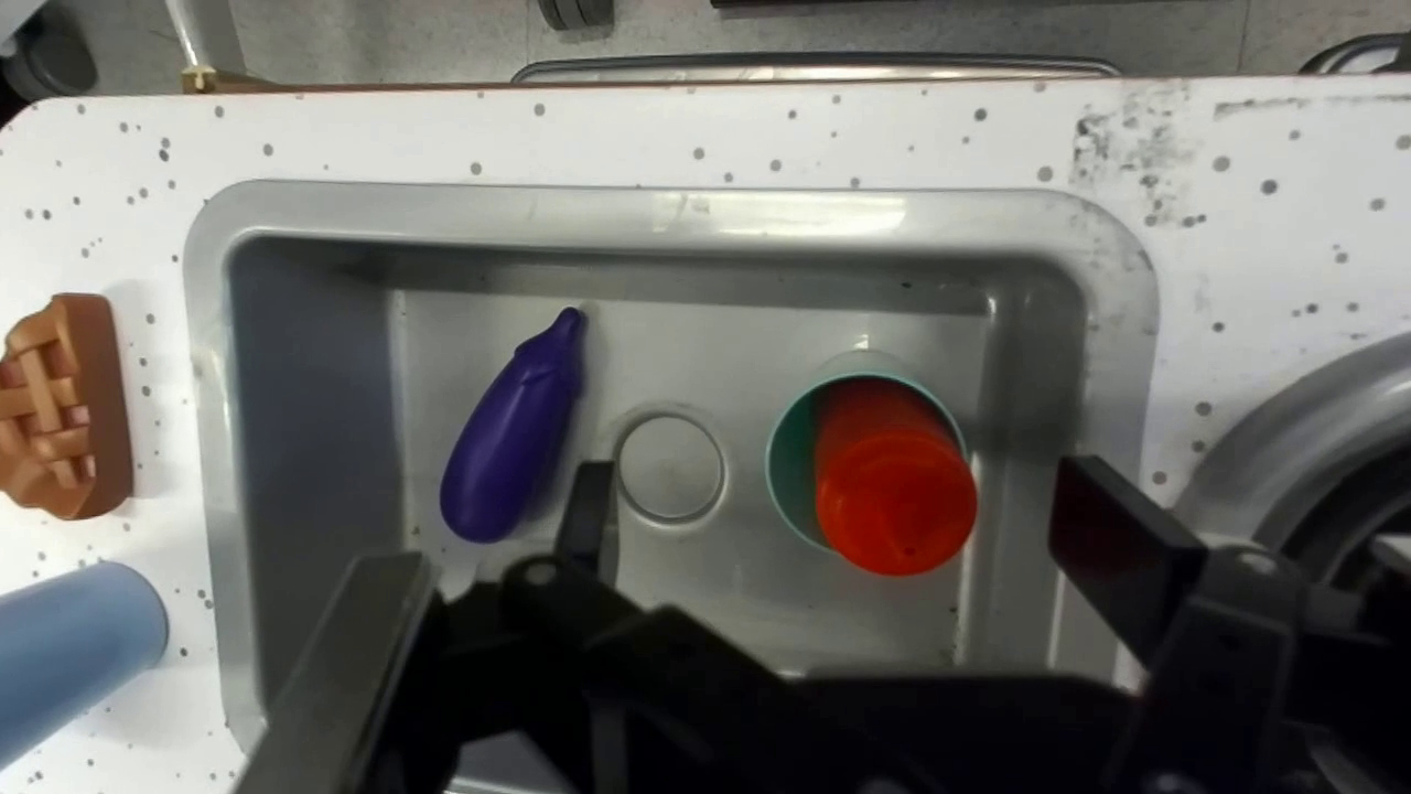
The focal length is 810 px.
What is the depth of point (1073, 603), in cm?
18.4
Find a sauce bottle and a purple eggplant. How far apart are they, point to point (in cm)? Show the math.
Sauce bottle: at (896, 501), depth ~ 15.4 cm
Purple eggplant: at (517, 430), depth ~ 27.8 cm
Difference in the image plane ~ 10.1 cm
Depth difference = 27.8 - 15.4 = 12.4 cm
Total distance = sqrt(difference in the image plane**2 + depth difference**2) = sqrt(10.1**2 + 12.4**2) = 16.0 cm
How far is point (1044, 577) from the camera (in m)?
0.192
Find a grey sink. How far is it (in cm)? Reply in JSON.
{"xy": [661, 215], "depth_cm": 19.5}
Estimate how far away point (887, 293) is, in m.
0.250
